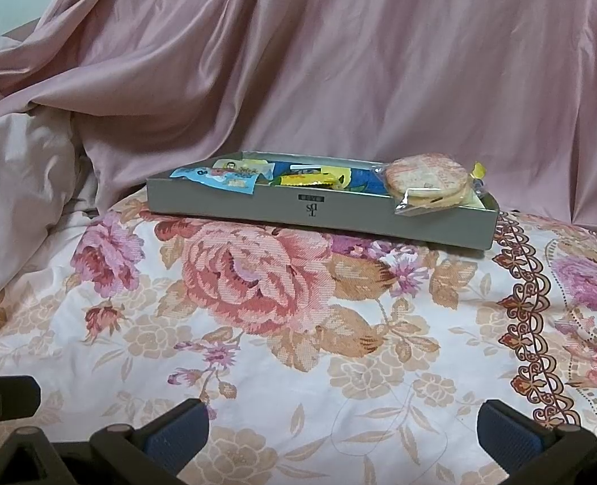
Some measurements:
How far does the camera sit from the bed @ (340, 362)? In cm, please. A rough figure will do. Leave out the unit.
32

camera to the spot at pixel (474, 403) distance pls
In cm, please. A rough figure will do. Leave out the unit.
28

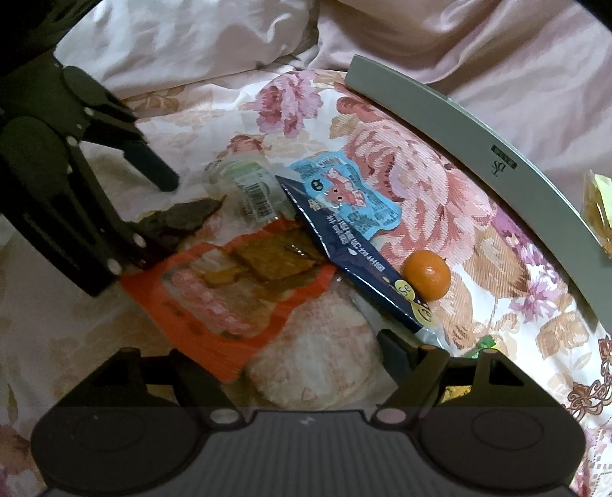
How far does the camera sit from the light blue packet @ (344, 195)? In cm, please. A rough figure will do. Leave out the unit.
21

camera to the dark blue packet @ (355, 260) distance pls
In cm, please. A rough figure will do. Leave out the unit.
17

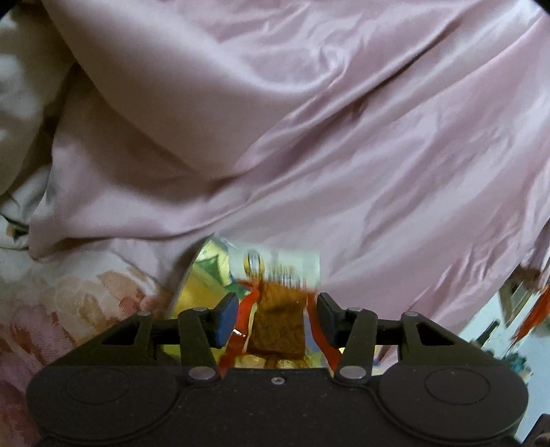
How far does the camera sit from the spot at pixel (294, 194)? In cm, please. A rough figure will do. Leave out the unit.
38

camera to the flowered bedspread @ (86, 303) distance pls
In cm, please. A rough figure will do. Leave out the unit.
12

